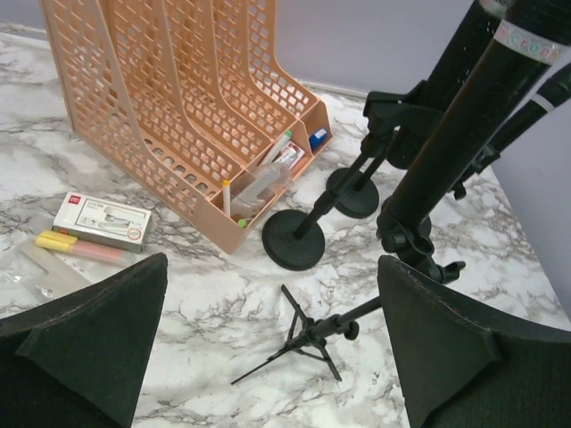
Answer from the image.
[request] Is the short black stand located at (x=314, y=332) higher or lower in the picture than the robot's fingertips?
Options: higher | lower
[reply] lower
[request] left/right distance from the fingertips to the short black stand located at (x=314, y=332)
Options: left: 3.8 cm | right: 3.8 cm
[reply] right: 3.8 cm
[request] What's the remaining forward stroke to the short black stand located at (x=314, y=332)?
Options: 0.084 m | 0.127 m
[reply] 0.084 m
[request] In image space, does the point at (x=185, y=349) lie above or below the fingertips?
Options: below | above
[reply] below
